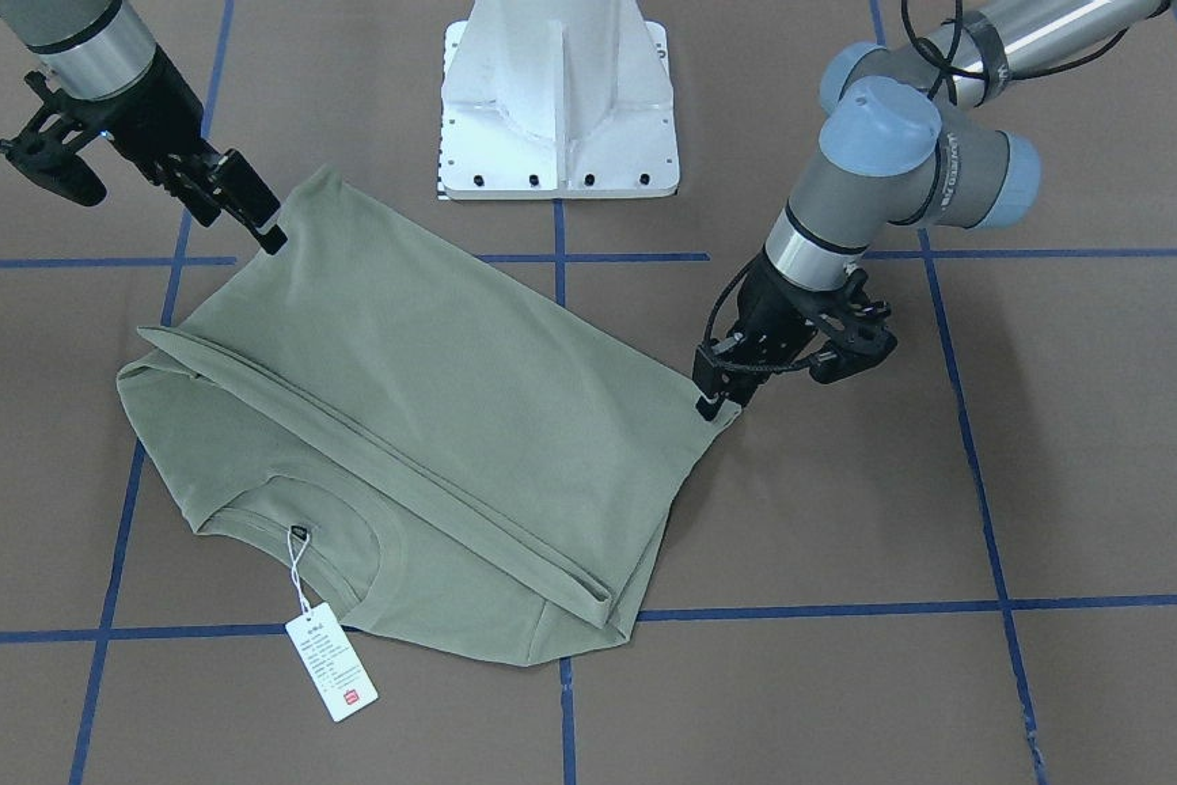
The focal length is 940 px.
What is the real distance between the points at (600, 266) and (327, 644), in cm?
47.7
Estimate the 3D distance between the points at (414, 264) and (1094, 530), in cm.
72.3
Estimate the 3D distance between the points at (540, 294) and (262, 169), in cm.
34.8
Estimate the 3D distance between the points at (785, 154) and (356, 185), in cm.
48.3
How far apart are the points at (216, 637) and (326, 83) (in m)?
0.663
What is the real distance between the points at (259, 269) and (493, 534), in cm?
38.1
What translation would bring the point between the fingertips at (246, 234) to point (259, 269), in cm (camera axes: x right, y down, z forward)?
-3.4, 0.3, 11.7
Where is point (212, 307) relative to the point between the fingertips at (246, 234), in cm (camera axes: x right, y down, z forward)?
-7.3, 4.6, 9.5
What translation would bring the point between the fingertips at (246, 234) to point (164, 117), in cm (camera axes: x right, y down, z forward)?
-0.4, -4.8, -13.9
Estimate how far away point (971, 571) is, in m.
0.877
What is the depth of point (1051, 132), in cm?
111.6
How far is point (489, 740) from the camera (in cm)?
78.6
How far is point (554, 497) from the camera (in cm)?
86.4
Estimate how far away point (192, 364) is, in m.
0.894
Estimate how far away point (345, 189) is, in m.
1.015
